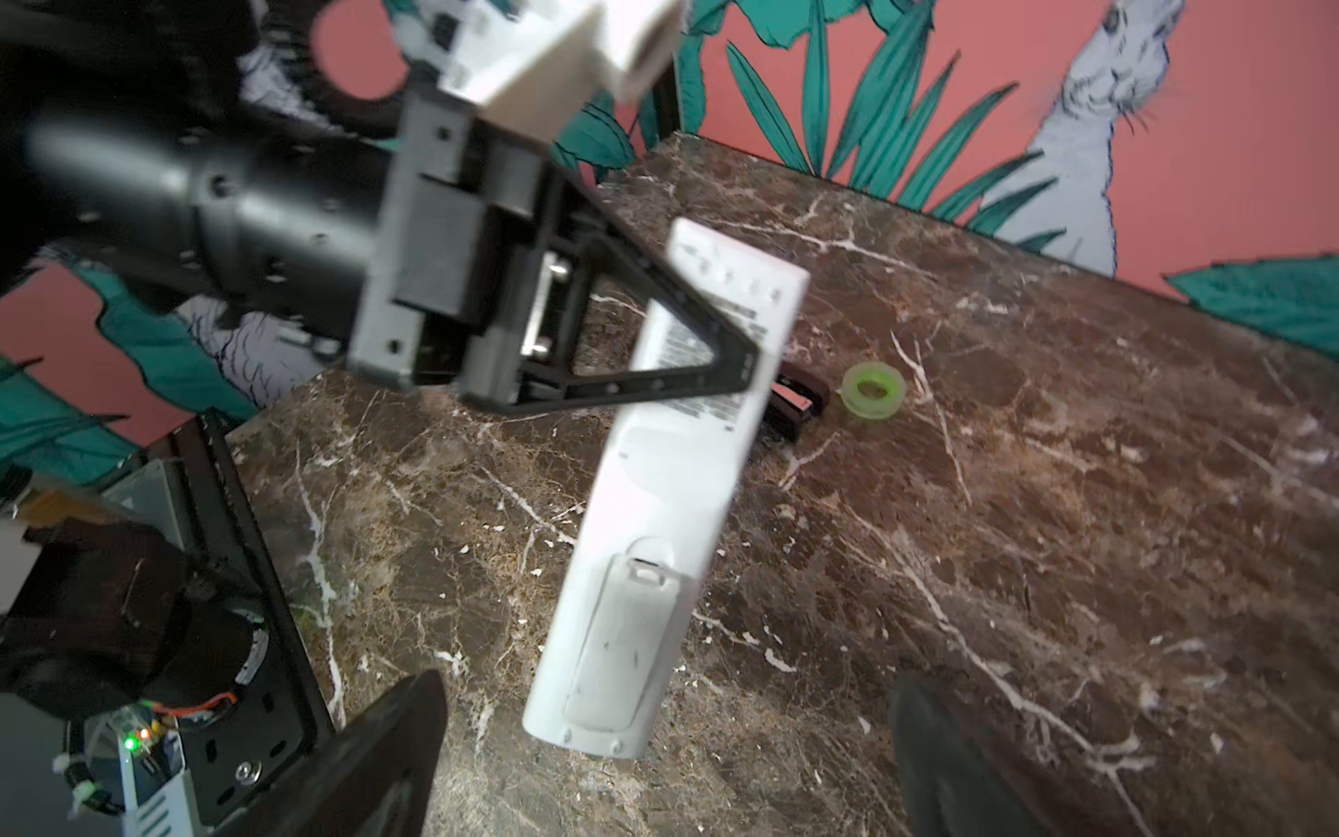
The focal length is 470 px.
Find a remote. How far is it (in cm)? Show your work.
Position in the image: (674, 464)
Edges: (588, 755), (743, 243)
Span in the image = √((743 − 588)² + (755 − 243)²) = 535 px
Physical span ≈ 17.5 cm
Distance = focal length × physical span / span in the image = 470 × 17.5 / 535 = 15.4 cm
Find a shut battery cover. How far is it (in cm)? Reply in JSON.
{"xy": [623, 637], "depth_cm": 16.4}
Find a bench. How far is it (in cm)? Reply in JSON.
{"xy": [1015, 508], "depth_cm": 34.2}
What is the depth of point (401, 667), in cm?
34.6
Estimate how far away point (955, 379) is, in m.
0.41
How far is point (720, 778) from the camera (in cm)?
28.2
